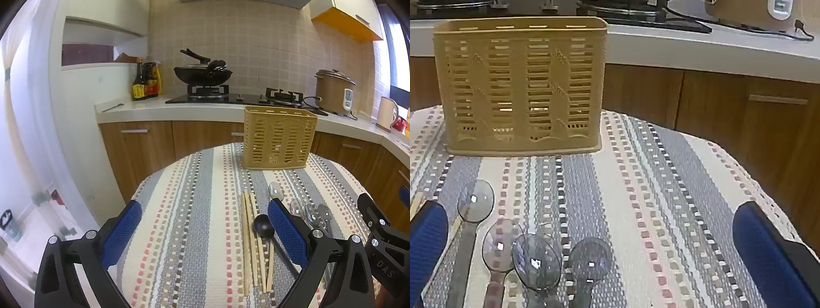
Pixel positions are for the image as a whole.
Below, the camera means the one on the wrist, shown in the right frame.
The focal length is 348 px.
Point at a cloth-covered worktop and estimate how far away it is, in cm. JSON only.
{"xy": [679, 224], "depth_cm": 29.2}
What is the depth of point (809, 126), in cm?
62.6
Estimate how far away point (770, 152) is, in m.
0.65
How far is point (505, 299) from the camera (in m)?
0.21
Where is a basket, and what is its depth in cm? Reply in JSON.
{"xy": [520, 83], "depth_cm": 34.9}
